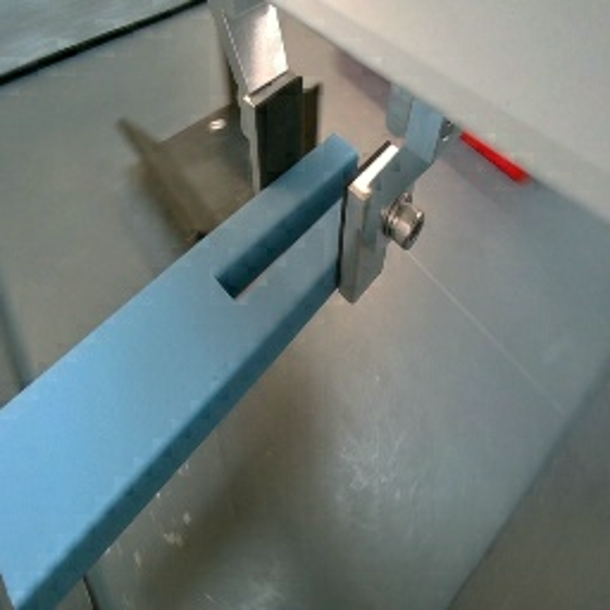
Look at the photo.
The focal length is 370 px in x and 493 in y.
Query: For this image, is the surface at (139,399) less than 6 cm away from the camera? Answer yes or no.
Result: no
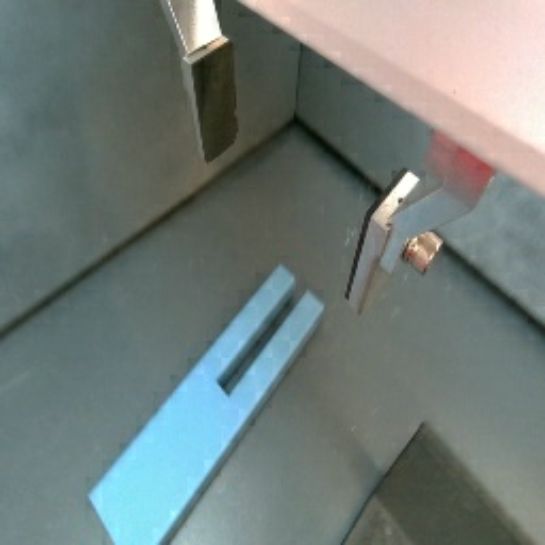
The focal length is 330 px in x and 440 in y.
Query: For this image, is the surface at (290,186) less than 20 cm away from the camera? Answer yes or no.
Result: no
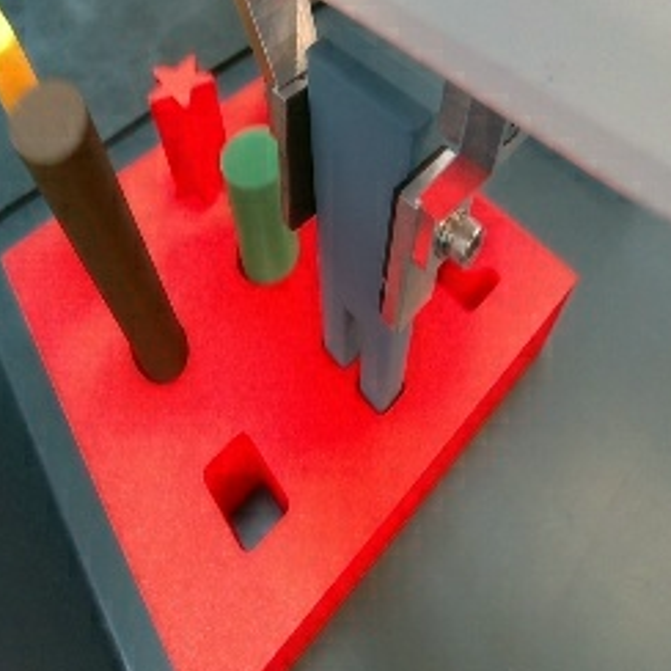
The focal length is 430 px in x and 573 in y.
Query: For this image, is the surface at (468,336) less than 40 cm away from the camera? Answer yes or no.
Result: yes
